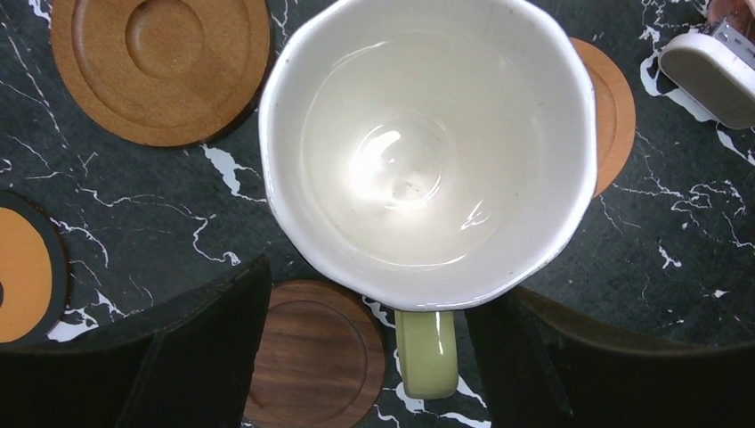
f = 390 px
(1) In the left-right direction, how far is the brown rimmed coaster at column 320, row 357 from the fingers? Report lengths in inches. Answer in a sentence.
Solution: To line the gripper up with the brown rimmed coaster at column 320, row 357, it needs to move 1.0 in left.
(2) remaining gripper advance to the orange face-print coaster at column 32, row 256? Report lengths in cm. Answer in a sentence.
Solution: The orange face-print coaster at column 32, row 256 lies ahead of the gripper tips, along the gripper axis, by 3.4 cm.
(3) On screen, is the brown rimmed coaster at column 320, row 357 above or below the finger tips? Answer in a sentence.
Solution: In the shot, the brown rimmed coaster at column 320, row 357 is below the finger tips.
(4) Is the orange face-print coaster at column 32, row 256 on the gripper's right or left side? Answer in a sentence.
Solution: From the hand's current position, the orange face-print coaster at column 32, row 256 is to the left.
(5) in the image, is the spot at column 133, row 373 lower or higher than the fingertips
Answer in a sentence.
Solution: In the image, the spot at column 133, row 373 appears lower than the fingertips.
